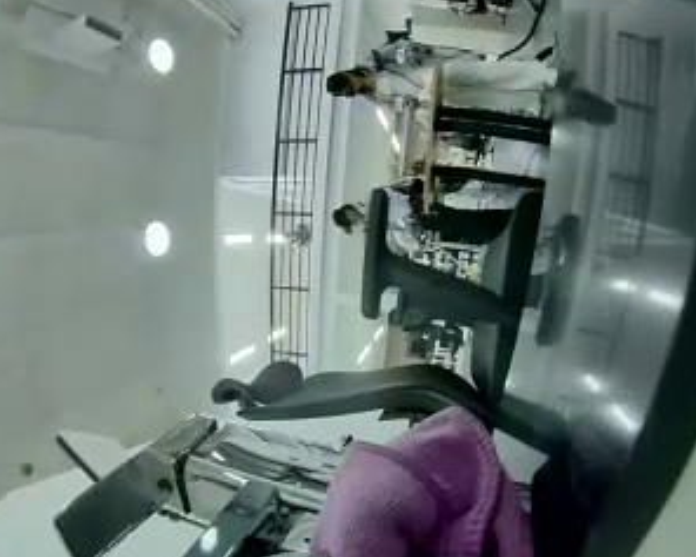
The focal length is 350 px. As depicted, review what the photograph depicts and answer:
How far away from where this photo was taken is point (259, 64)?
565.9 centimetres

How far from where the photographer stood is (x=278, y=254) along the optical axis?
20.258 ft

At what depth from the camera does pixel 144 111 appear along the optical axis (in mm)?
4777

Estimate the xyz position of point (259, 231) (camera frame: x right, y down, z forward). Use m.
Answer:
(-1.478, -0.819, 6.121)

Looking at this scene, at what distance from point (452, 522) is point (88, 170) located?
551.7cm

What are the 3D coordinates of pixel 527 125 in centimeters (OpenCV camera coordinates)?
(101.8, -94.0, 197.1)

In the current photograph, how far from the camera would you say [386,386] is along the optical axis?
723 millimetres

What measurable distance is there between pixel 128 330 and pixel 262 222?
2718 mm

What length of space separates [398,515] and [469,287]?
0.570 meters

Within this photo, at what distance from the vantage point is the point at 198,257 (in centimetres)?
575.9

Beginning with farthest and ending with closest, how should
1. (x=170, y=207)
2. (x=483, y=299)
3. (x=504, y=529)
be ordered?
1. (x=170, y=207)
2. (x=483, y=299)
3. (x=504, y=529)

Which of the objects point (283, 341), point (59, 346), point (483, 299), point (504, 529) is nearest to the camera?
point (504, 529)

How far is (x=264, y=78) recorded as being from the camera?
18.662ft

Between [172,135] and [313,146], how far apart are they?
2.141 meters

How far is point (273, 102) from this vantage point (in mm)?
5726

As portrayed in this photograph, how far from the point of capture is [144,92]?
472.5cm

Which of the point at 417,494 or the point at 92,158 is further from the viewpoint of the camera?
the point at 92,158

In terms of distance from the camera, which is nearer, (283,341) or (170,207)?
(170,207)

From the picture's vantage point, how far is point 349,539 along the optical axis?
8.0 centimetres

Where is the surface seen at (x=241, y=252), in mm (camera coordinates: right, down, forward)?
(-1840, -485, 6212)

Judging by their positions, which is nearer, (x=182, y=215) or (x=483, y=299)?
(x=483, y=299)

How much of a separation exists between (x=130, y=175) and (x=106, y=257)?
3.877 ft

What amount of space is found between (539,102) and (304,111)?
4.256 meters
